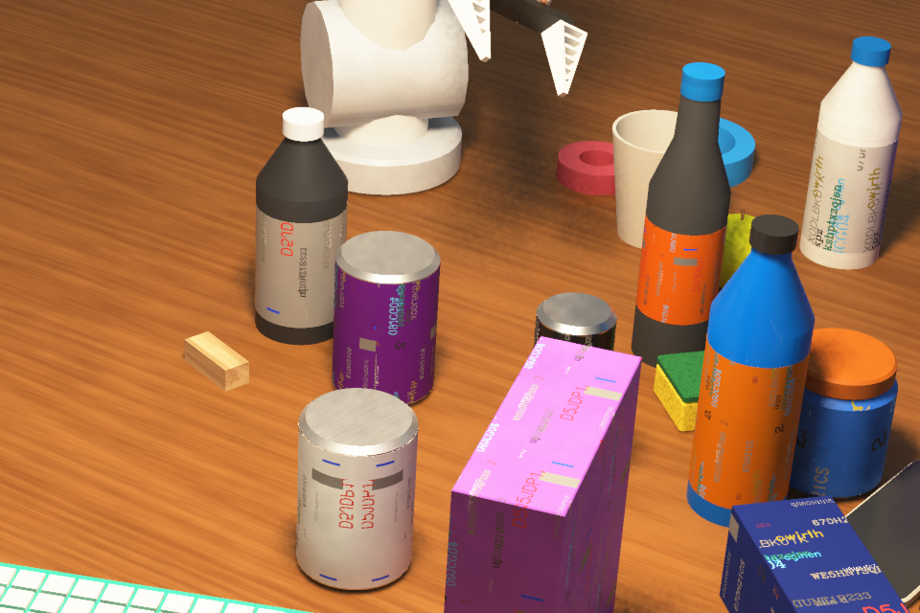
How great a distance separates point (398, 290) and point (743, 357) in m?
0.255

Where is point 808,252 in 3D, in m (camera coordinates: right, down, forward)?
(0.288, -0.045, 1.762)

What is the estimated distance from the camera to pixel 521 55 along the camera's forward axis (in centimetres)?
210.0

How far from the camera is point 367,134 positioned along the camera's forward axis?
5.972 ft

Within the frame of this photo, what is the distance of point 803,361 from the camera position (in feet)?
4.514

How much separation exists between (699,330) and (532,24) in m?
0.259

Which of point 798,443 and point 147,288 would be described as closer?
point 798,443

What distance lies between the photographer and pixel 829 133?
1.705 m

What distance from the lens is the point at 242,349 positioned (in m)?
1.592

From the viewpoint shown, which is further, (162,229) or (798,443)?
(162,229)

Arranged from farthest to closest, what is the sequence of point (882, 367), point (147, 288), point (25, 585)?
point (147, 288), point (882, 367), point (25, 585)

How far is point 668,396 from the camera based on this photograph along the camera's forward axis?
60.58 inches

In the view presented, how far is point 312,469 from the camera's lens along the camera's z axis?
1.308m

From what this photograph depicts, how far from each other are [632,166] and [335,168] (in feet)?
0.925

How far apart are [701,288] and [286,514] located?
363 millimetres

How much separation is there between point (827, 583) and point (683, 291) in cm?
35.4

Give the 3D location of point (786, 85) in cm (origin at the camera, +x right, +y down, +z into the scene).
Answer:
(31.6, -21.4, 206.9)

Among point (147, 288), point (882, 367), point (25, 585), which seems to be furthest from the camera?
point (147, 288)

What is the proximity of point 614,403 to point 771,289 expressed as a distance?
0.697ft

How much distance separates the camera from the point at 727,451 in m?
1.399

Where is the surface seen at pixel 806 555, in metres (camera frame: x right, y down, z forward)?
(0.208, 0.150, 1.284)

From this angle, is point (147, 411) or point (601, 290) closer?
point (147, 411)

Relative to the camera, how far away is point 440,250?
1.742 m
